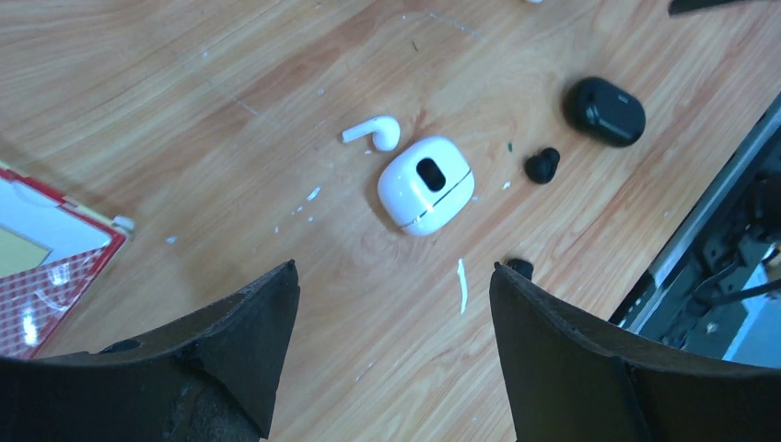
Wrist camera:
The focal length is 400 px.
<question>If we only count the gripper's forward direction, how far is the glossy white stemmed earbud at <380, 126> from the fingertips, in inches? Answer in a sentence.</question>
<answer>The axial distance from the jaws to the glossy white stemmed earbud at <380, 126> is 4 inches.</answer>
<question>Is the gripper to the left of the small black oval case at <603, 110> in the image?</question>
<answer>yes</answer>
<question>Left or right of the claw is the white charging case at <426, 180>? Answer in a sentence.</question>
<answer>Horizontally, the white charging case at <426, 180> is offset from the gripper to the right.</answer>
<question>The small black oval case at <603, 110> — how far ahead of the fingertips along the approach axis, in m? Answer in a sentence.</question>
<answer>Looking down the gripper's axis, the fingertips are behind the small black oval case at <603, 110> by 0.15 metres.</answer>
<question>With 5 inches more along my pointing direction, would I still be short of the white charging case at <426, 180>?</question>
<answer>no</answer>
